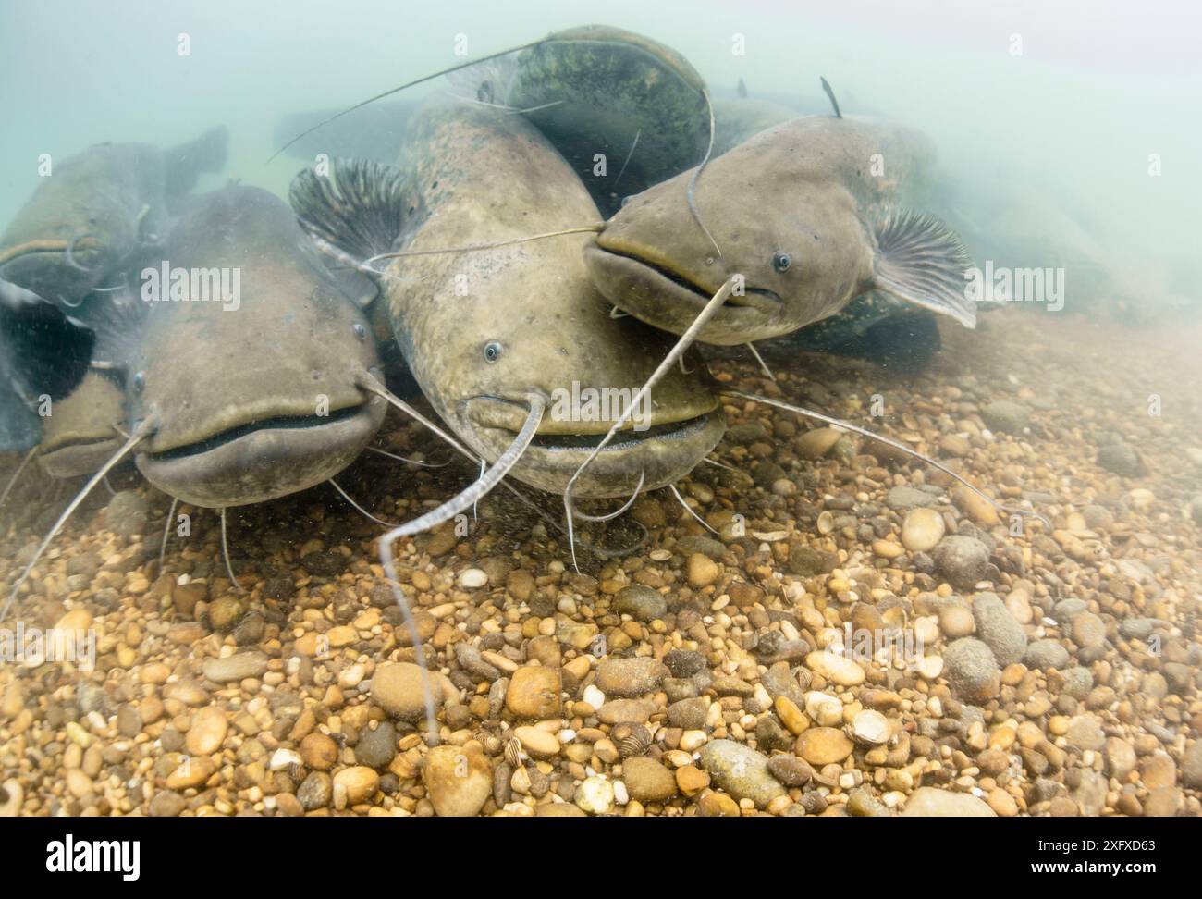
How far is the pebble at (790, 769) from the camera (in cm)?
47.1
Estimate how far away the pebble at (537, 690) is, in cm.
50.6
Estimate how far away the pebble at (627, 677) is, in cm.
52.3
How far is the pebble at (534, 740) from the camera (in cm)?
48.3
